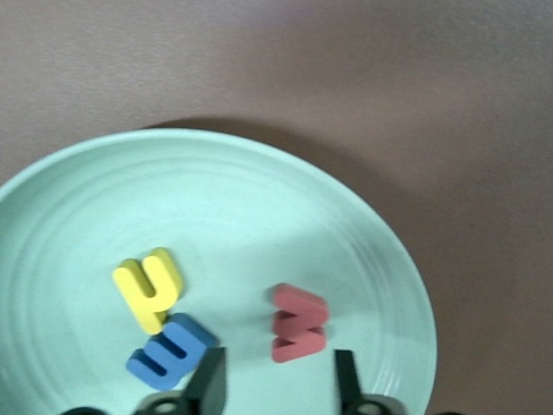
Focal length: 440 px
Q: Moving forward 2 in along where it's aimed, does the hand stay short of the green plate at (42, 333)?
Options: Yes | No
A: No
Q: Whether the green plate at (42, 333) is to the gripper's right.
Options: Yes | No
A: No
